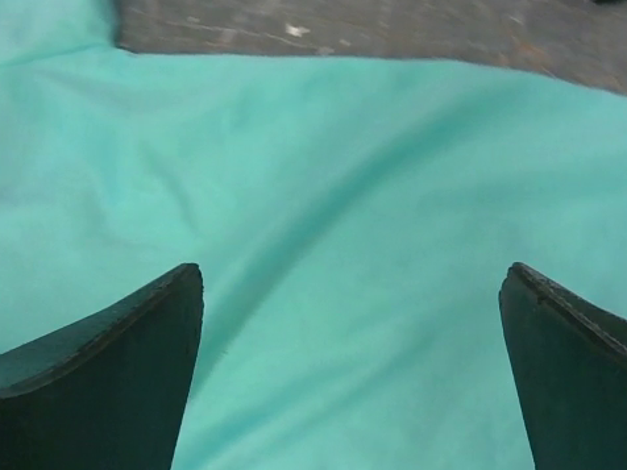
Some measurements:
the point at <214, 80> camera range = 33.4 cm
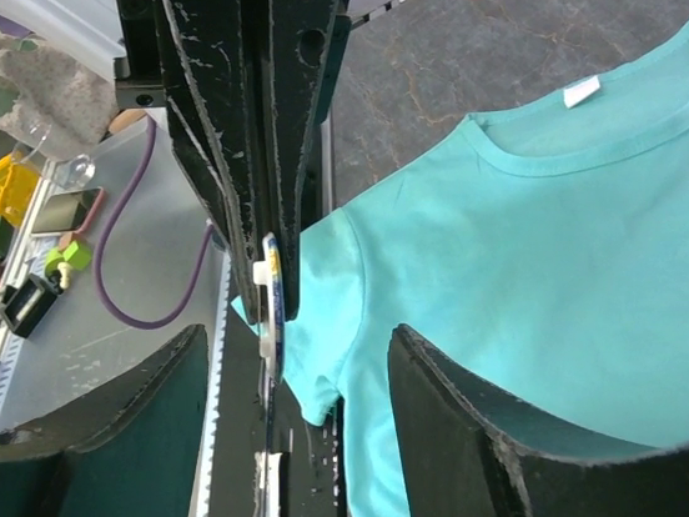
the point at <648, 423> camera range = 30.2 cm
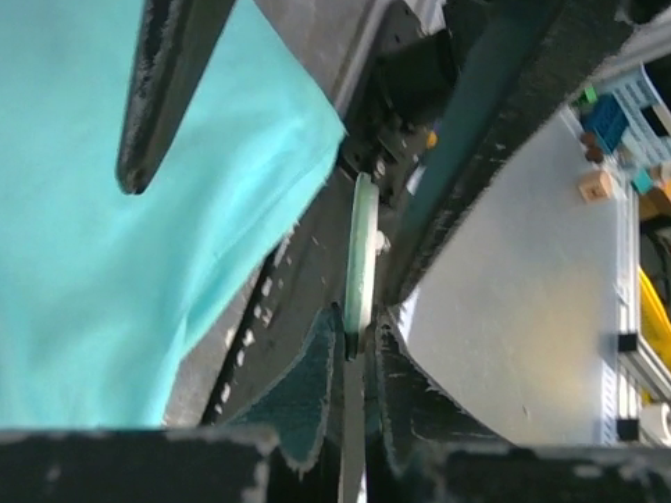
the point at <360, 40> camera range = 47.8 cm
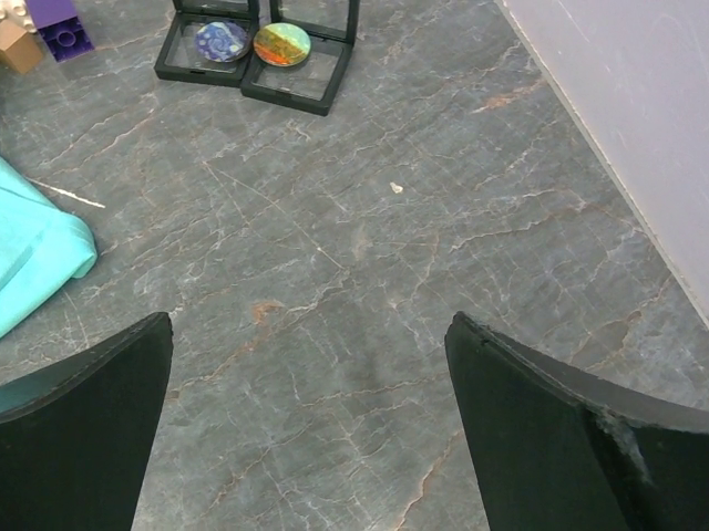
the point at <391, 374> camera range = 28.2 cm
